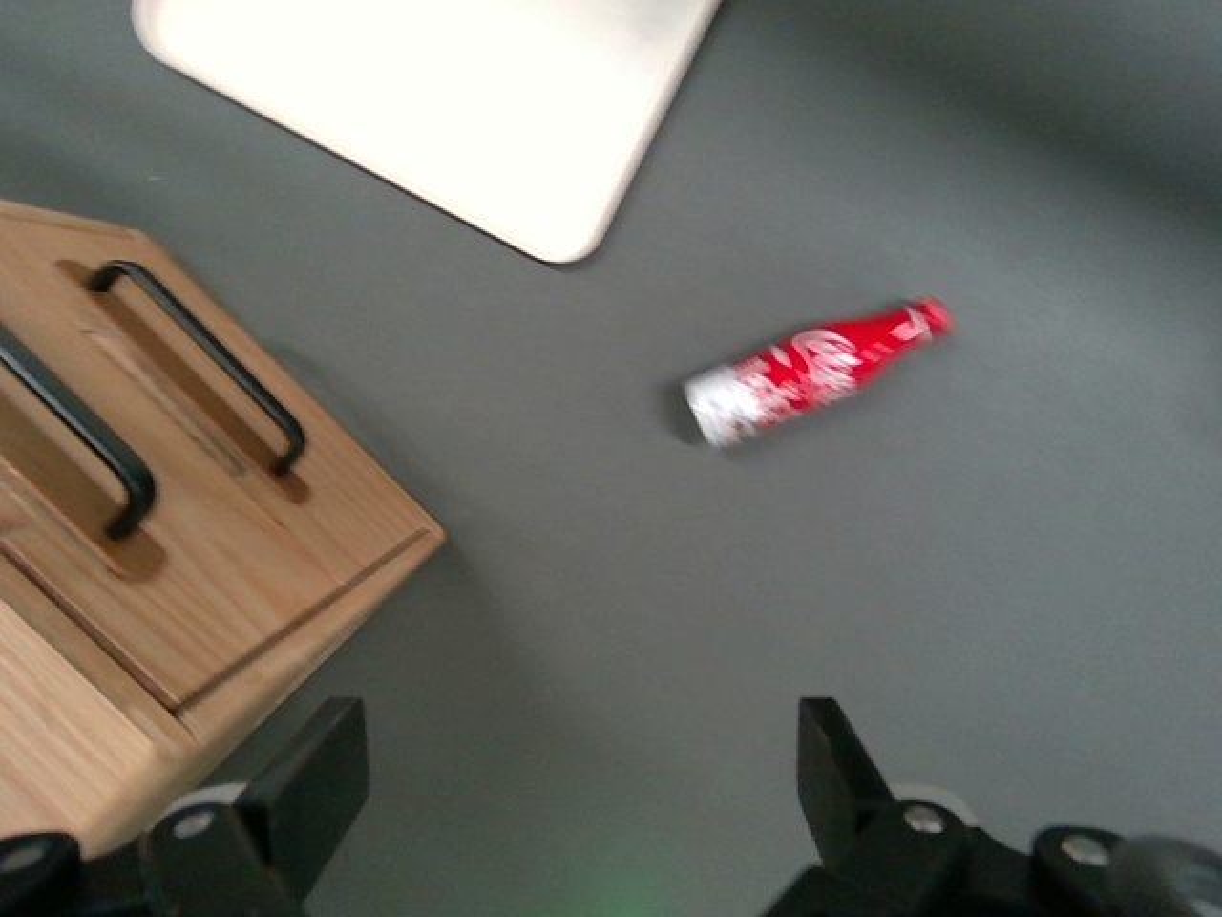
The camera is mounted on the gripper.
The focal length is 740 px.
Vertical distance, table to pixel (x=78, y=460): 26.5 cm
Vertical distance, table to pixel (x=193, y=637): 29.1 cm
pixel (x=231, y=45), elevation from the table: 0.0 cm
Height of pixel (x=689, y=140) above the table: 0.0 cm
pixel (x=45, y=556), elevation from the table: 31.7 cm
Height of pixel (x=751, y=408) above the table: 5.1 cm
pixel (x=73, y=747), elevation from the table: 34.6 cm
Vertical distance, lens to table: 57.8 cm
